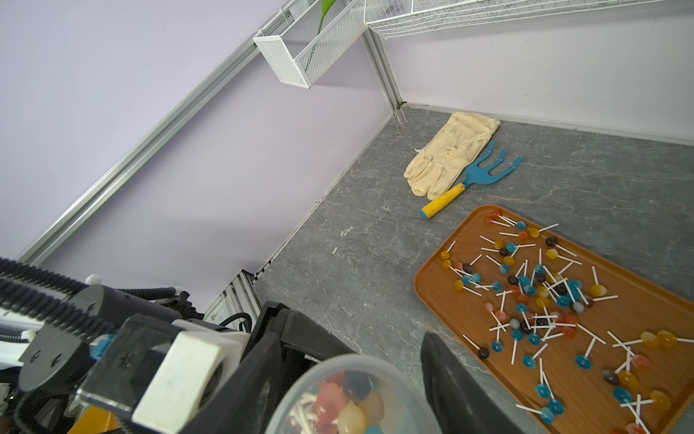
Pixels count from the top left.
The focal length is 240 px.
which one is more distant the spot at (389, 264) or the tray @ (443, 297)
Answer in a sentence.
Looking at the spot at (389, 264) and the tray @ (443, 297), the one further back is the spot at (389, 264).
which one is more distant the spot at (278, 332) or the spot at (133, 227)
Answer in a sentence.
Looking at the spot at (278, 332) and the spot at (133, 227), the one further back is the spot at (133, 227).
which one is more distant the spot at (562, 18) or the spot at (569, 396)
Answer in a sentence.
Looking at the spot at (562, 18) and the spot at (569, 396), the one further back is the spot at (562, 18).
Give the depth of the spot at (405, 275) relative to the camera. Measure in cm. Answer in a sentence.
In camera coordinates, the spot at (405, 275) has a depth of 48.9 cm.
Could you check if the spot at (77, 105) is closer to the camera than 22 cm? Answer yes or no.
No.
